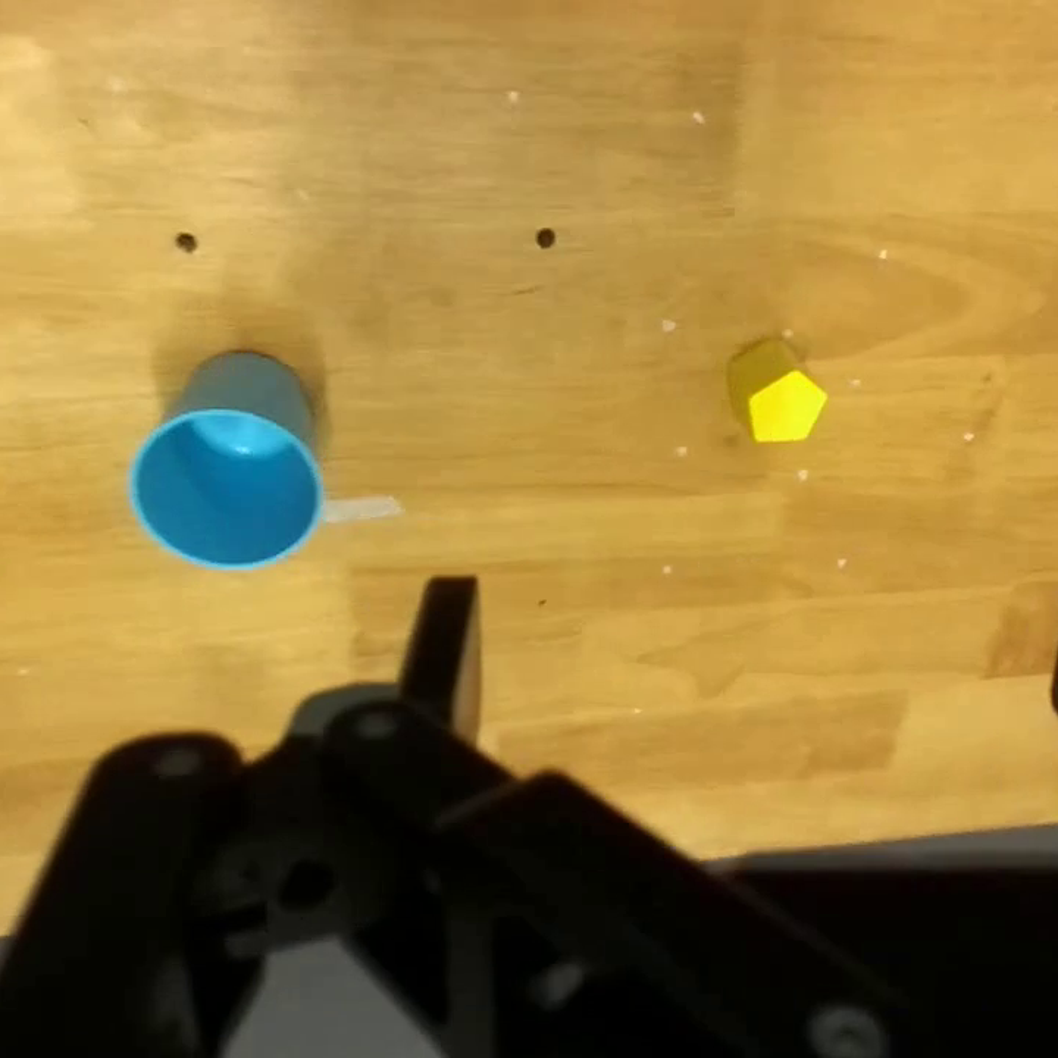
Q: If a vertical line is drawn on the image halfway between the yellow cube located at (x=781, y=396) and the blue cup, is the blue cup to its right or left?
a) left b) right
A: a
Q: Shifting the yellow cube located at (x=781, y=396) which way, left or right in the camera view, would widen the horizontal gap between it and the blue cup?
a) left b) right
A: b
